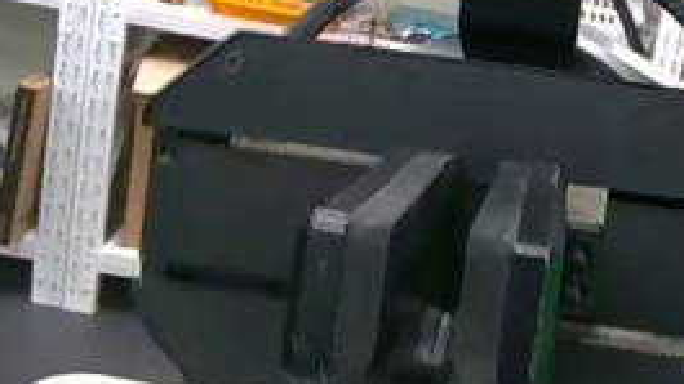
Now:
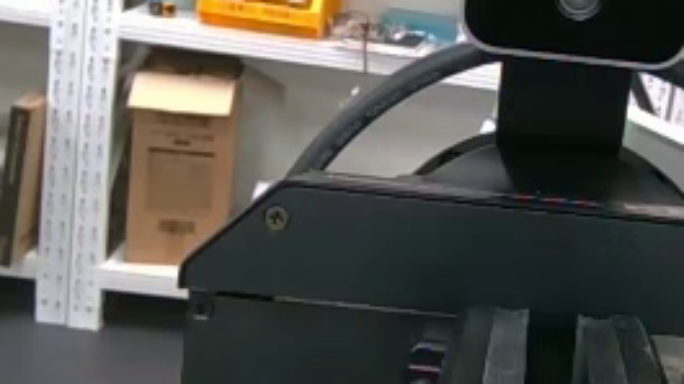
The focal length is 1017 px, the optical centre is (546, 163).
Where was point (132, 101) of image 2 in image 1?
[137, 86]
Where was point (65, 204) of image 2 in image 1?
[66, 187]
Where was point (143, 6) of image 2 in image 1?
out of view
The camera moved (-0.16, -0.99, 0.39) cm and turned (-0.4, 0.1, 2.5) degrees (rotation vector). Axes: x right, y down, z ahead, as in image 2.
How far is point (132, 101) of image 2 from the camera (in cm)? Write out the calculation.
In image 1: (137, 86)
Lens distortion: small
Corrected for the turn = (137, 86) rotated by (0.4, -0.1, -2.5) degrees = (132, 97)
Parallax in y = 97 - 101 = -4 px, too small to triangulate
Estimated depth ≈ 241.0 cm
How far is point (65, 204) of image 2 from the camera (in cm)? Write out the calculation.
In image 1: (66, 187)
Lens distortion: small
Corrected for the turn = (66, 187) rotated by (0.4, -0.1, -2.5) degrees = (65, 201)
Parallax in y = 201 - 204 = -3 px, too small to triangulate
Estimated depth ≈ 239.0 cm
